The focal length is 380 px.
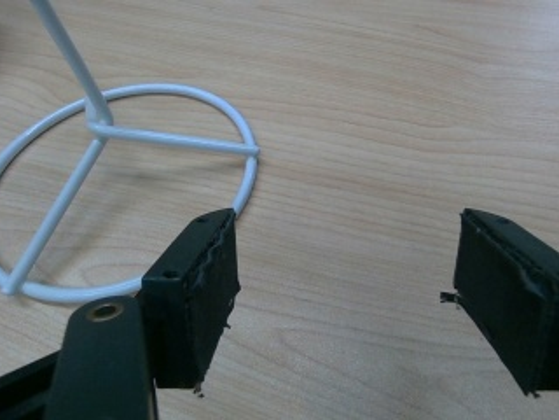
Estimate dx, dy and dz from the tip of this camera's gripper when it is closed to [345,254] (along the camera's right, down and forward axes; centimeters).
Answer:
(0.8, 1.0, 4.4)

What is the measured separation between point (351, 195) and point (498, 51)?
0.145 m

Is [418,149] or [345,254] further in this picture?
[418,149]

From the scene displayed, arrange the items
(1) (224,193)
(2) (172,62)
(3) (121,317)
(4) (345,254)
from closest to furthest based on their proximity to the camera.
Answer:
(3) (121,317) → (4) (345,254) → (1) (224,193) → (2) (172,62)

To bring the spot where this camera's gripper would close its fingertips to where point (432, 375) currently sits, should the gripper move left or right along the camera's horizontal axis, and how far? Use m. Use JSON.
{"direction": "right", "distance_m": 0.033}

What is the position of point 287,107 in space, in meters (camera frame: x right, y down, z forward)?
(0.005, -0.057, 0.211)

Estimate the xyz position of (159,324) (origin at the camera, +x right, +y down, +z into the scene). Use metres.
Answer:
(-0.021, 0.020, 0.069)

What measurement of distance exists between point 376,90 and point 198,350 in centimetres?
18.3

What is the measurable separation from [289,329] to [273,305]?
0.038 ft

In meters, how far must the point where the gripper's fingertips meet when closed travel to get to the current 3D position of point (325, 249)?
0.047

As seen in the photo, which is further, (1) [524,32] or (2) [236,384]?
(1) [524,32]

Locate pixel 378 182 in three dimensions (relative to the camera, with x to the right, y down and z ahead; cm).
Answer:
(4.6, -1.3, 17.4)

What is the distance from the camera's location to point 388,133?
0.191 m

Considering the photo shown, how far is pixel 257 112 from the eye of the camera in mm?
211

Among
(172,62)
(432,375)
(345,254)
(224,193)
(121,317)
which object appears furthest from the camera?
(172,62)

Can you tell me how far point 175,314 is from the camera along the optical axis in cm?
6.8

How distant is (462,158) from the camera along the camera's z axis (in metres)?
0.176

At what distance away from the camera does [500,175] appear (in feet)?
0.552

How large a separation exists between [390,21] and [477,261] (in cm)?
21.6

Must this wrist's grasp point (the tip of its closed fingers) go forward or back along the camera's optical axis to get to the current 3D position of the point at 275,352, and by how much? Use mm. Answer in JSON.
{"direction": "forward", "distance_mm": 26}

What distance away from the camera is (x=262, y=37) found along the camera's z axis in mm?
254

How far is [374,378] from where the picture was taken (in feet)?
0.417

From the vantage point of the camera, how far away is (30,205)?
7.52 inches

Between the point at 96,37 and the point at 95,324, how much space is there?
0.270 metres

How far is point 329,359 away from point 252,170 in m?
0.092

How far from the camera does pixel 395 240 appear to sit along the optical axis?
0.511 ft

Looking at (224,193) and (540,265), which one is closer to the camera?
(540,265)
